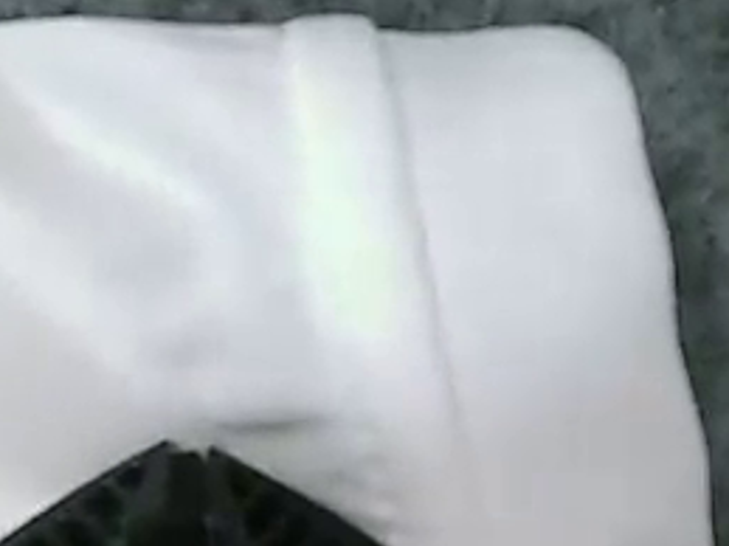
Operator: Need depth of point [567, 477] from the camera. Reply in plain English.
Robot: About 11.8 centimeters.
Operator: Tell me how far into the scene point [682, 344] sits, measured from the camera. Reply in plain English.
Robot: Depth: 12.2 centimeters.
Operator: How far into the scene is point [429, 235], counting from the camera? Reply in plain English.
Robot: Point [429, 235] sits about 11.6 centimeters away.
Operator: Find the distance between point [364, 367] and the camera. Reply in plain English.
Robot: That's 11.6 centimeters.
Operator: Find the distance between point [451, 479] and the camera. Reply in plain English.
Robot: Its depth is about 11.7 centimeters.
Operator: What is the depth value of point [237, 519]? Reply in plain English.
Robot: I'd say 11.0 centimeters.
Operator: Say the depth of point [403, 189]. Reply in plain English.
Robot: It's 11.5 centimeters away.
